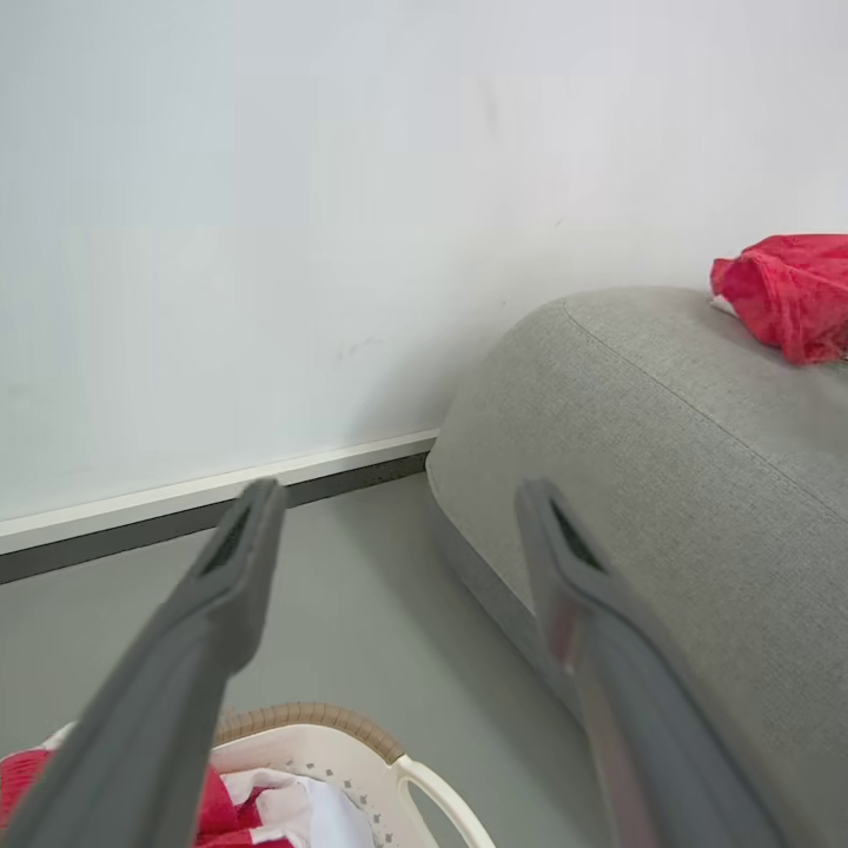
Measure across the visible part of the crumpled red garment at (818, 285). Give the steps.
True size ≈ 10.3 cm
Edge pixels: (808, 364), (826, 235)
Apparent size = √((826 - 808)² + (364 - 235)²) = 130 px
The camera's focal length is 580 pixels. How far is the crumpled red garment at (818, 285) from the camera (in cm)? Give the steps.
Depth = focal length × true size / apparent size = 580 × 10.3 / 130 = 46.0 cm
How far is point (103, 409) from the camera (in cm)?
44.2
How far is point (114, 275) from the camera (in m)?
0.381
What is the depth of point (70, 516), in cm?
47.8
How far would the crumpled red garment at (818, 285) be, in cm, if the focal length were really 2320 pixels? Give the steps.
Depth = focal length × true size / apparent size = 2320 × 10.3 / 130 = 183.8 cm
